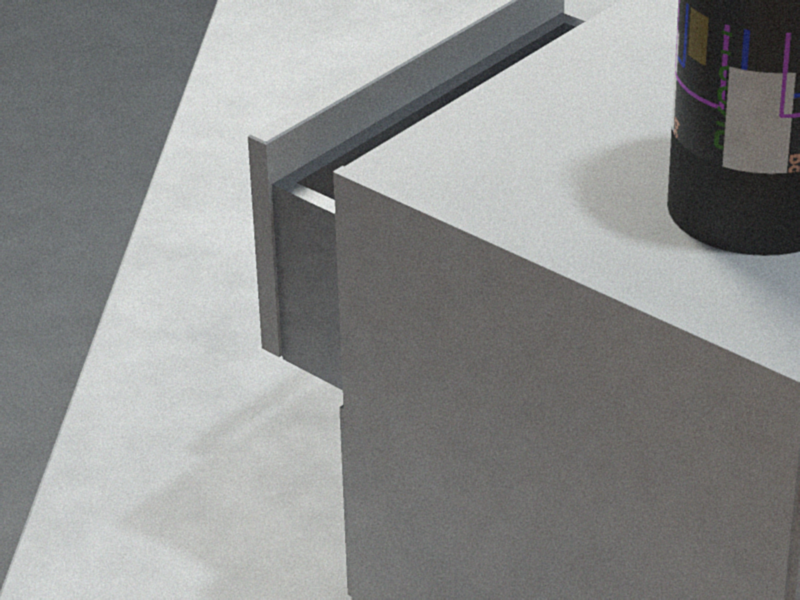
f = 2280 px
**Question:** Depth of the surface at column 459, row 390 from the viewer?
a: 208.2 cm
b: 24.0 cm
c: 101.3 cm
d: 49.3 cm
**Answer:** c

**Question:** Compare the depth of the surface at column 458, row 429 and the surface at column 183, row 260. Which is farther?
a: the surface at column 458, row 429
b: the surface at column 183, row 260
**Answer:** b

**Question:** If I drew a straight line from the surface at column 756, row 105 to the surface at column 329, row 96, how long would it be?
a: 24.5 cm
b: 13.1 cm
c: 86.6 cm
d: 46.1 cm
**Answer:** a

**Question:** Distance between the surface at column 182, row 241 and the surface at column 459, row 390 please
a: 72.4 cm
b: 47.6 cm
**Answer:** b

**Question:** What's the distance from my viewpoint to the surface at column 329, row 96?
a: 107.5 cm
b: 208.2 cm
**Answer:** a

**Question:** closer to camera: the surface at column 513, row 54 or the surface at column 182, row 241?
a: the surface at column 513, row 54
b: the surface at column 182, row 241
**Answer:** a

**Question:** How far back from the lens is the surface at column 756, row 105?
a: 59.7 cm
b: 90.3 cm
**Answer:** b

